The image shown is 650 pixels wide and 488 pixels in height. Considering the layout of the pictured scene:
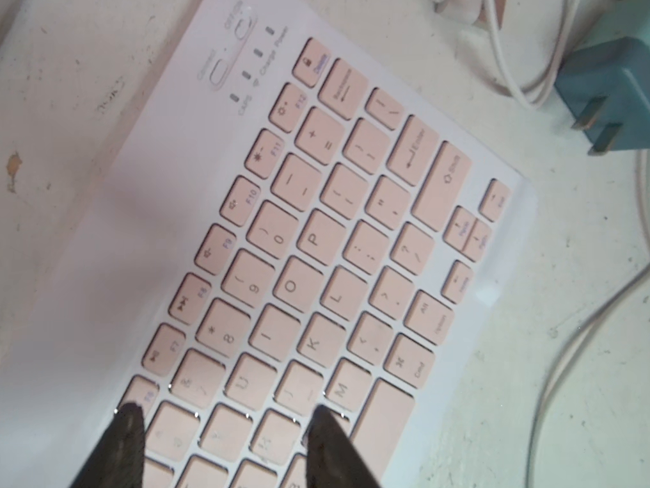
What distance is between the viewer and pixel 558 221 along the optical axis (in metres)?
0.21

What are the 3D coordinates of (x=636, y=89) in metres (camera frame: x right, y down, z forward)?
(0.110, -0.055, 0.184)

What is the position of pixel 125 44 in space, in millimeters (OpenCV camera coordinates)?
(-60, -57, 116)

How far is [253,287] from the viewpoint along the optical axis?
0.473ft

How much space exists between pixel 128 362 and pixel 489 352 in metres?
0.14

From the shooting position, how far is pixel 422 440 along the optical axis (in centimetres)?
18.5

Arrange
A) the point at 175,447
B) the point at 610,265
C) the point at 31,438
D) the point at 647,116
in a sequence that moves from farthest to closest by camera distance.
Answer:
the point at 610,265
the point at 647,116
the point at 175,447
the point at 31,438

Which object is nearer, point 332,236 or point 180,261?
point 180,261

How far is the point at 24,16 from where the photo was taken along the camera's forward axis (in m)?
0.10

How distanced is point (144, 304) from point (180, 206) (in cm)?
3.1

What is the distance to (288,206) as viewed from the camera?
0.483 feet

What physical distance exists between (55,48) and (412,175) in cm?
12.8

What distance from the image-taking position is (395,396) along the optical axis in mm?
176

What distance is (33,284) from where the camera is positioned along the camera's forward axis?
113 millimetres

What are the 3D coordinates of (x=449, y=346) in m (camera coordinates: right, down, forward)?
(0.044, 0.035, 0.186)

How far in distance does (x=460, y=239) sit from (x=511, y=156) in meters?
0.04

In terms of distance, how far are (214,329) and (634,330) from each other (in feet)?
0.64

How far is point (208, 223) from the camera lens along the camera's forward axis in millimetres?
135

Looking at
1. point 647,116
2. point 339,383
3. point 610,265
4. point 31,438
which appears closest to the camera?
point 31,438

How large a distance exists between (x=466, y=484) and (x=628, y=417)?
0.295 ft

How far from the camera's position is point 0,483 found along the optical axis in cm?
11.6

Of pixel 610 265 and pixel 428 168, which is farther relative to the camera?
pixel 610 265

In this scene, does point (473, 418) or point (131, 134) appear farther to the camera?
point (473, 418)
